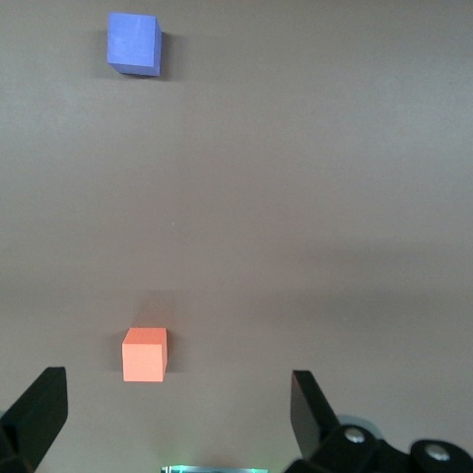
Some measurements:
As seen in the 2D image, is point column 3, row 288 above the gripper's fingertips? Yes
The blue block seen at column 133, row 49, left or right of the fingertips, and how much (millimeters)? Left 81 millimeters
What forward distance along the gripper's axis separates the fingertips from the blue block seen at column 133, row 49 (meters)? 0.355 meters
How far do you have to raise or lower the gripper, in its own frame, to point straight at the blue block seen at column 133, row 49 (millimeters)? Up 262 millimeters
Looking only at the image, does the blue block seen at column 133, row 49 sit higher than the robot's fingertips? Yes
